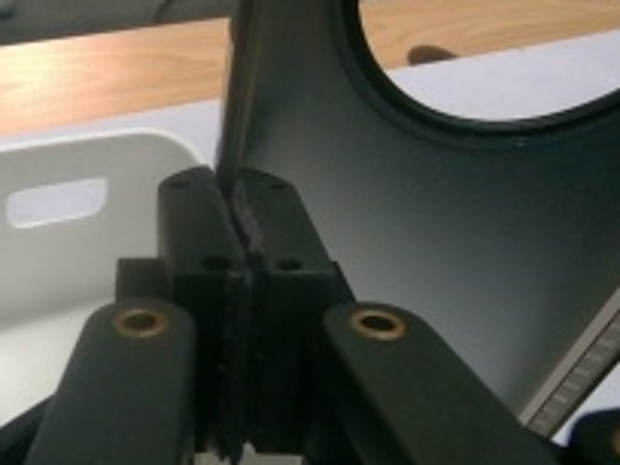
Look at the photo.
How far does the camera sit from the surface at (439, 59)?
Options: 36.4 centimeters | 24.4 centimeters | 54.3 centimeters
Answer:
54.3 centimeters
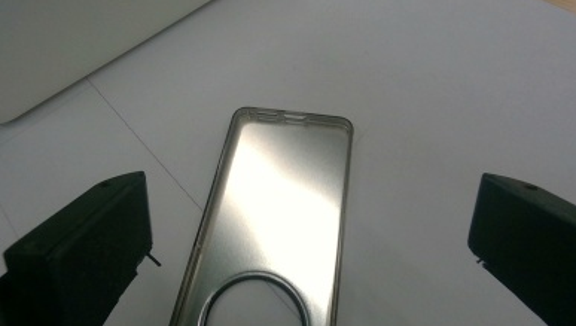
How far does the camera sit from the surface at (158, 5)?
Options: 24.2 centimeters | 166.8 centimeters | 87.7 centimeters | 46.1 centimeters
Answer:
24.2 centimeters
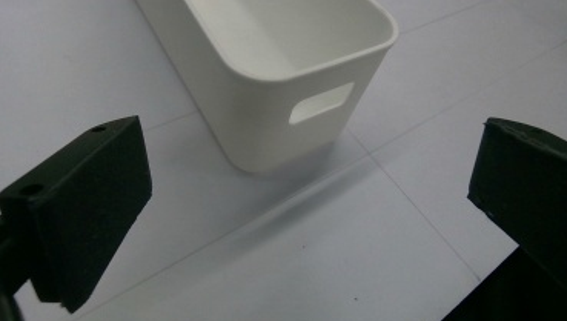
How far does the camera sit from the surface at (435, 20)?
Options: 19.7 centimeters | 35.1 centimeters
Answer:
35.1 centimeters
